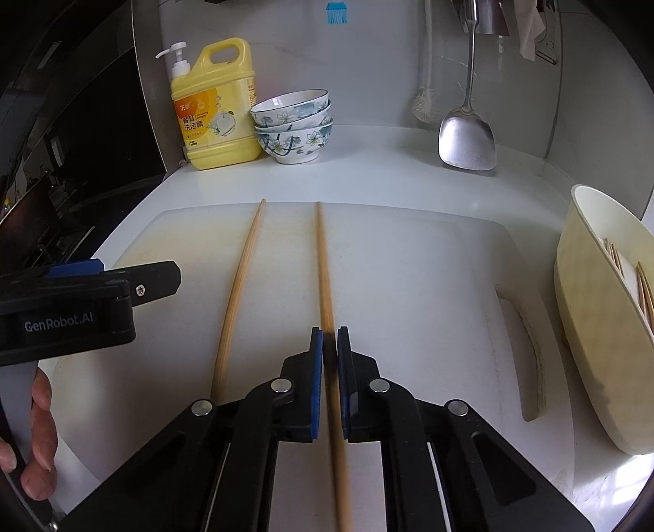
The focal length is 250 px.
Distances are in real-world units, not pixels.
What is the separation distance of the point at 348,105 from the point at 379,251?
0.314 meters

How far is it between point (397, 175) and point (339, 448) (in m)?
0.302

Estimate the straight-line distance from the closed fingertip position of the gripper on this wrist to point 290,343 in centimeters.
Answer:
2.1

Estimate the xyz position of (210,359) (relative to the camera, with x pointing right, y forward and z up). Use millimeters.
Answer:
(-66, 124, -45)

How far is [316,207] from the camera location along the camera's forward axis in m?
0.221

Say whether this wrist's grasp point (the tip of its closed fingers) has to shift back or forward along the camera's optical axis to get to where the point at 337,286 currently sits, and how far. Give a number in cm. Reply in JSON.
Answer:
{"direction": "forward", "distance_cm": 2.8}

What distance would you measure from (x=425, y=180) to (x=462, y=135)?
100mm

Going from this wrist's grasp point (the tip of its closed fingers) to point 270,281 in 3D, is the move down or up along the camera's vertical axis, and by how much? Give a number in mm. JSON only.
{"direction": "up", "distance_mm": 35}

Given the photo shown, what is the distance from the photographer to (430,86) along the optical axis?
11.31 inches

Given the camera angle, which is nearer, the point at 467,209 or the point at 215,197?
the point at 467,209

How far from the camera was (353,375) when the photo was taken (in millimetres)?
83

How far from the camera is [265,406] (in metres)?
0.064

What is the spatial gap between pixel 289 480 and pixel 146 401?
9.3 centimetres

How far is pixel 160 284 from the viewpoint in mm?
105

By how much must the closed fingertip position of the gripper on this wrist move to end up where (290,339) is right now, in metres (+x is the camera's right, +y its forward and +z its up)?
(-0.022, 0.003, 0.004)

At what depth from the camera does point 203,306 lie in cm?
15.0

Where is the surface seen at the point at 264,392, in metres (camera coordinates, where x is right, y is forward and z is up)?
(-0.020, 0.070, -0.035)

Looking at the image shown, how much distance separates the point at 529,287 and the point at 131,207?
0.540 meters

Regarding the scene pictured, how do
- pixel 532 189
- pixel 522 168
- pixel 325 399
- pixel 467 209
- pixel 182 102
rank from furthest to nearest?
pixel 522 168
pixel 532 189
pixel 182 102
pixel 467 209
pixel 325 399

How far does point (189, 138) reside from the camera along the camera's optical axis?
0.318m

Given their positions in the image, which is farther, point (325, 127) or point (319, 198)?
point (325, 127)

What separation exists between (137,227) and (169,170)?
0.192 meters

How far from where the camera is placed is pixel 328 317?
0.460 ft

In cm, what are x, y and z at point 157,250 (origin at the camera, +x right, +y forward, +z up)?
(-16.5, 20.2, 2.8)

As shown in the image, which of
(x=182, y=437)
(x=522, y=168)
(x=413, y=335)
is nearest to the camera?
(x=182, y=437)

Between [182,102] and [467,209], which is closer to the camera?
[467,209]

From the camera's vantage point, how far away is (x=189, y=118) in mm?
292
